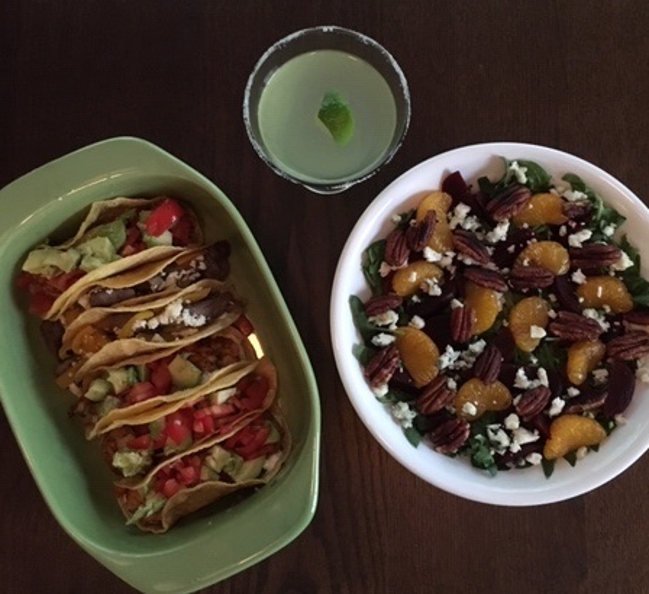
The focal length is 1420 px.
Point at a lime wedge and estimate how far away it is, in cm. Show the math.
Location: (336, 116)
Edge pixels: (328, 91), (345, 144)
Span in the image = sqrt((345 - 328)**2 + (144 - 91)**2) = 56 px
Real span ~ 3.5 cm
Distance = focal length * real span / span in the image = 1420 * 3.5 / 56 = 88.8 cm
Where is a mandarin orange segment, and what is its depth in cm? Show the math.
Location: (572, 435)
Edge pixels: (543, 446), (600, 425)
Span in the image = sqrt((600 - 543)**2 + (446 - 425)**2) = 61 px
Real span ~ 3.8 cm
Distance = focal length * real span / span in the image = 1420 * 3.8 / 61 = 88.5 cm
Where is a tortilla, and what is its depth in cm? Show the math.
Location: (212, 370)
Edge pixels: (73, 415), (249, 342)
Span in the image = sqrt((249 - 73)**2 + (415 - 342)**2) = 191 px
Real span ~ 12.8 cm
Distance = focal length * real span / span in the image = 1420 * 12.8 / 191 = 95.2 cm
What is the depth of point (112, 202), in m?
0.92
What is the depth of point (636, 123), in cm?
95.7
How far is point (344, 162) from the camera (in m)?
0.94
